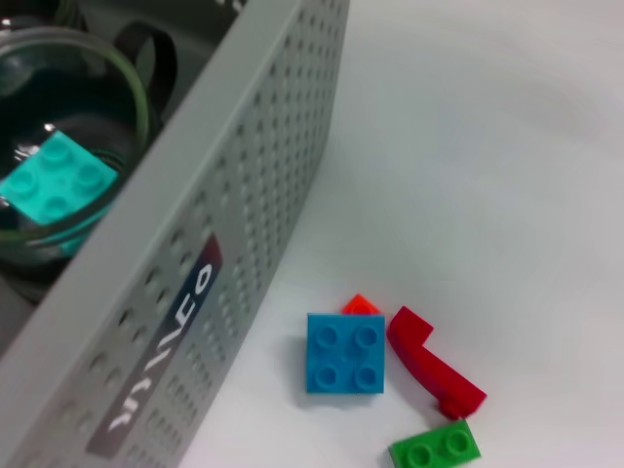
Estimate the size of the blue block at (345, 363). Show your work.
Actual span ≈ 3.0 cm
Edge pixels: (345, 316), (345, 393)
Apparent span = 393 - 316 = 77 px
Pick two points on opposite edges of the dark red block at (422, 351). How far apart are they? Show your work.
Actual span ≈ 4.6 cm
Edge pixels: (395, 317), (471, 413)
Apparent span = sqrt((471 - 395)^2 + (413 - 317)^2) = 122 px
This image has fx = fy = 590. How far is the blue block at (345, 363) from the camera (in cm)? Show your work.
Depth = focal length * actual span / apparent span = 590 * 3.0 / 77 = 23.0 cm
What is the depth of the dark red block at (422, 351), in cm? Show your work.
Depth = focal length * actual span / apparent span = 590 * 4.6 / 122 = 22.2 cm
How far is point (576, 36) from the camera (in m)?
0.33
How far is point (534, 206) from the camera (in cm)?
28.3
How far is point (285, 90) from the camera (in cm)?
16.3
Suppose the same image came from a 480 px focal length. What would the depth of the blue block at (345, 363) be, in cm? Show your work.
Depth = focal length * actual span / apparent span = 480 * 3.0 / 77 = 18.7 cm
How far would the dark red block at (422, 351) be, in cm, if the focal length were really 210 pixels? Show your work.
Depth = focal length * actual span / apparent span = 210 * 4.6 / 122 = 7.9 cm
